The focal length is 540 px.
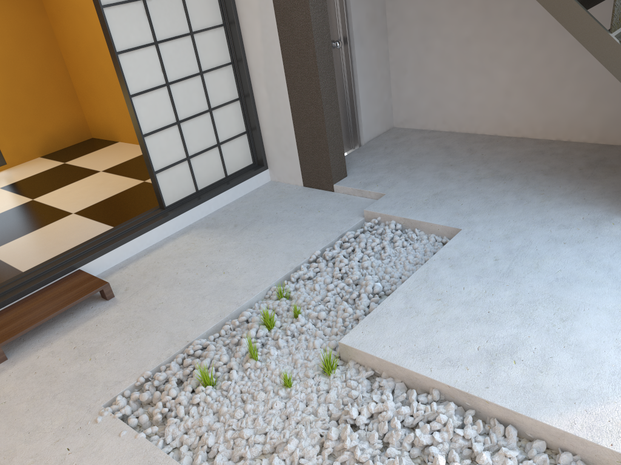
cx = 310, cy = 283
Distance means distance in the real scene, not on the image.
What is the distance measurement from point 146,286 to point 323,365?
1.43 metres

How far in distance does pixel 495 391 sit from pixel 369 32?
3409mm

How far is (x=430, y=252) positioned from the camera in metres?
3.10

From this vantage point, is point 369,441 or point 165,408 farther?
point 165,408

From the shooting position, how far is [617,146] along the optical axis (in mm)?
3813

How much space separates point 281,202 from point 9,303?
192 cm

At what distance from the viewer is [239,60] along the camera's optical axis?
3948 mm

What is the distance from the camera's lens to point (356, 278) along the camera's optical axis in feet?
9.63

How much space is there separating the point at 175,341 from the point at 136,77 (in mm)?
1828

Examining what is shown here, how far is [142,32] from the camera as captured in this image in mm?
3400

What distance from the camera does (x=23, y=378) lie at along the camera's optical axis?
8.63ft

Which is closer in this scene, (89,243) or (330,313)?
(330,313)

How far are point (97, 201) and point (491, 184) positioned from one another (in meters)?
2.98

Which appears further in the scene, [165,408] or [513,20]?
[513,20]

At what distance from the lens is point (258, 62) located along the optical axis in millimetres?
3888

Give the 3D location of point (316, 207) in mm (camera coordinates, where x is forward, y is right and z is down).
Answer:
(3839, 41, -539)

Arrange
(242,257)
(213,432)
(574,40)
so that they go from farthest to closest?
(574,40)
(242,257)
(213,432)

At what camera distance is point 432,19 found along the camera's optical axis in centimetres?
425

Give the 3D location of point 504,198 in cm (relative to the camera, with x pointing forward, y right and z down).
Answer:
(339, 123, -54)

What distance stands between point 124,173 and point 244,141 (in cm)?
125

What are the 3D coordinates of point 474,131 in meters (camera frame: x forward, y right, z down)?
(4.49, 1.38, -1.27)

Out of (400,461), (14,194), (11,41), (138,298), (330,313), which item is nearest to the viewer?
(400,461)

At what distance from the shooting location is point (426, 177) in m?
3.85
